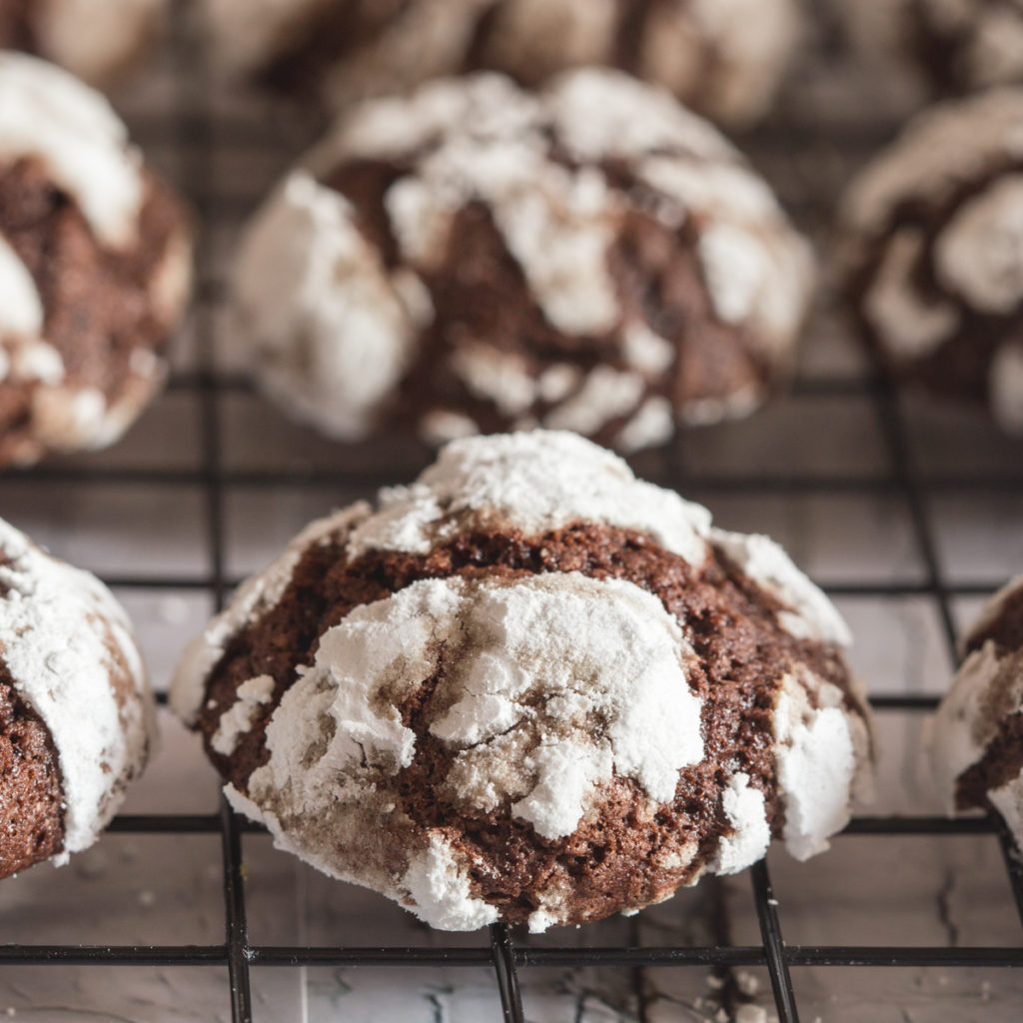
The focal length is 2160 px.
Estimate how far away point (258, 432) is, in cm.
20.4
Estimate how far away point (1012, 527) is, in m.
0.20
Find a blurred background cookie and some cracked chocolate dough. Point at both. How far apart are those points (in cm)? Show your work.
Blurred background cookie: pixel (520, 266), depth ≈ 18.6 cm
Cracked chocolate dough: pixel (528, 691), depth ≈ 14.6 cm
Gap in the image plane ≈ 3.3 cm
Depth gap = 18.6 − 14.6 = 4.0 cm
Straight-line distance = √(gap in the image plane² + depth gap²) = √(3.3² + 4.0²) = 5.2 cm
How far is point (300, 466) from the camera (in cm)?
20.1
